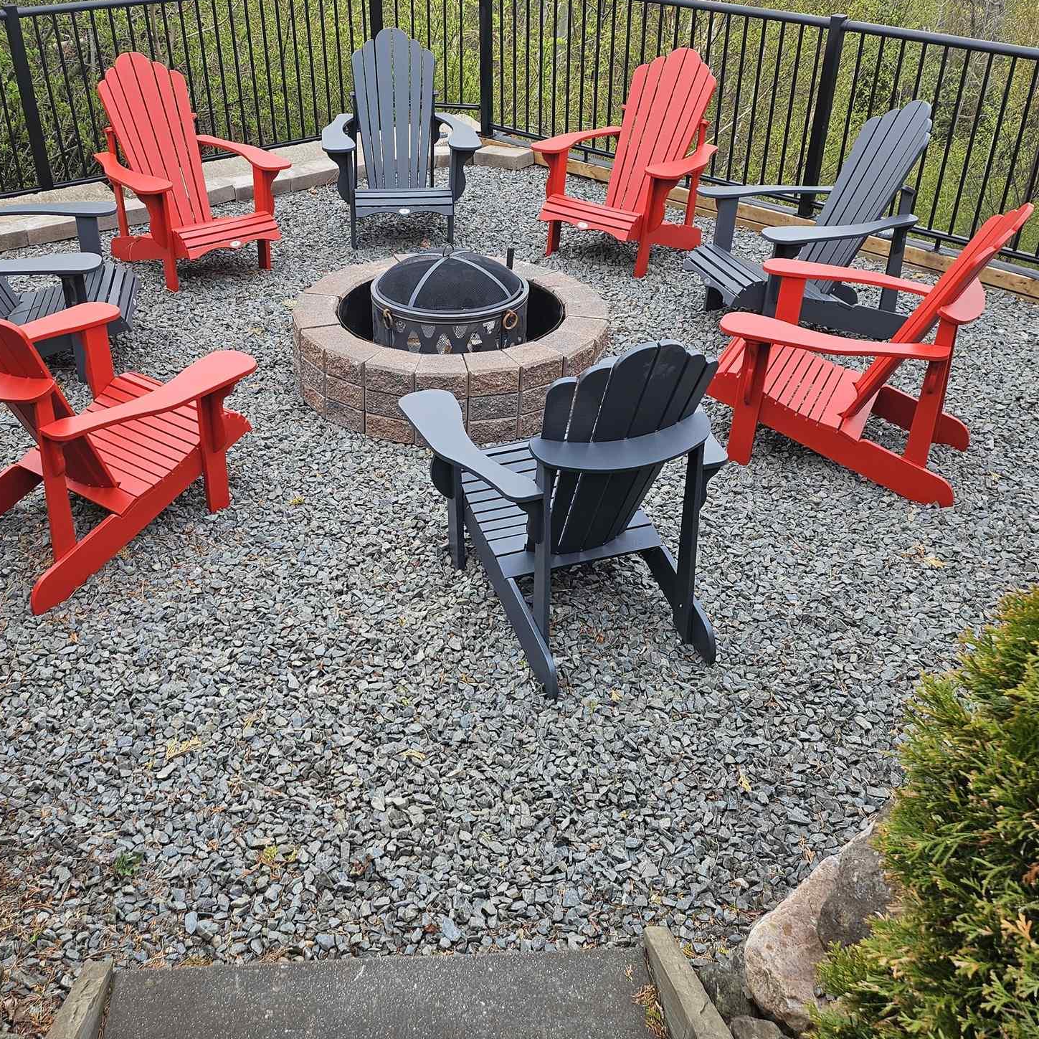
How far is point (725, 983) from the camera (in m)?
2.318
